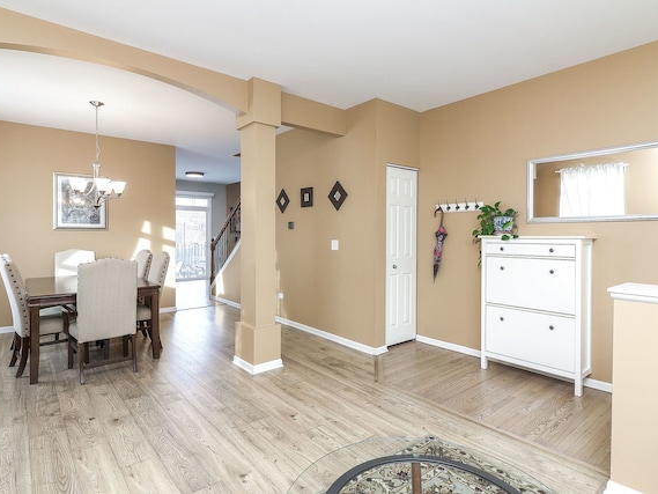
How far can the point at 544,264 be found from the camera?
3.11 metres

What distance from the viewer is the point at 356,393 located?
3.04 metres

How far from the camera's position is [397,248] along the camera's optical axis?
14.0 feet

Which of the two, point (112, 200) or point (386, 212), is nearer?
point (386, 212)

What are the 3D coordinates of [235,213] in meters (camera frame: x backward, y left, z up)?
(-7.58, 1.88, 0.67)

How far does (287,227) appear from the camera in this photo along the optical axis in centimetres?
540

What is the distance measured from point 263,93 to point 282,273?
8.65ft

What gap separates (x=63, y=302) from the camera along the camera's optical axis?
3.34 meters

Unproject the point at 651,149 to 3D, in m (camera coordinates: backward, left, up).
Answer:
(-2.80, -2.44, 0.74)

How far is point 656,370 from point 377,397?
1.82 m

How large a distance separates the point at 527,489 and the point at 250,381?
94.6 inches

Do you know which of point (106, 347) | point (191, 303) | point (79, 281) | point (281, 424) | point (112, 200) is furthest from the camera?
point (191, 303)

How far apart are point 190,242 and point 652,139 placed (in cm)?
971

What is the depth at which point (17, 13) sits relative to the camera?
2508 mm

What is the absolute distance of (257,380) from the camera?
11.0 feet

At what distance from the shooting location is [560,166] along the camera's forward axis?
3305 millimetres

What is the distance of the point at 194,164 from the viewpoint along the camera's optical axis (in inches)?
306

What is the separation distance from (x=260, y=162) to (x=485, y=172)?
2260 mm

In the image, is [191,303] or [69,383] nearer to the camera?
[69,383]

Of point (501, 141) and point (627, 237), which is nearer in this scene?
point (627, 237)

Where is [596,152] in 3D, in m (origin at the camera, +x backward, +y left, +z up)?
(-3.06, -2.21, 0.78)

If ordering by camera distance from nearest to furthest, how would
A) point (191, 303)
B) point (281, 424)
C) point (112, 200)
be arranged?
1. point (281, 424)
2. point (112, 200)
3. point (191, 303)

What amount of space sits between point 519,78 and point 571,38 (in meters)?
0.71
